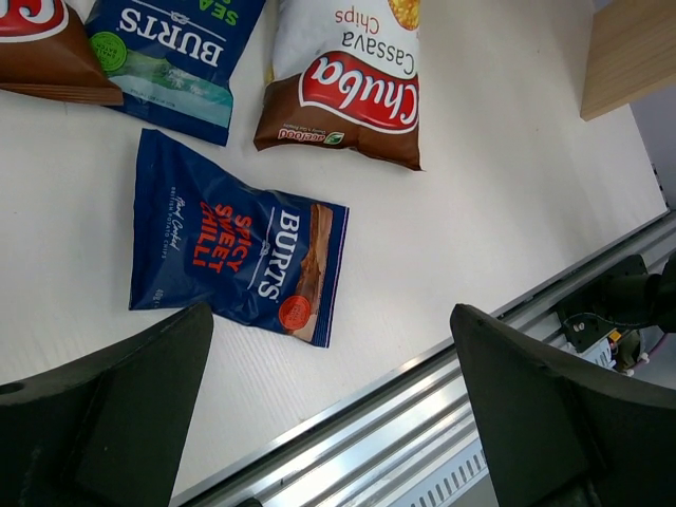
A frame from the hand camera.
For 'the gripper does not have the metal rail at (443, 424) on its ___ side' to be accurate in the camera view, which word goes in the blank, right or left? Left.
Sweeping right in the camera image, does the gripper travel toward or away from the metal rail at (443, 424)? Toward.
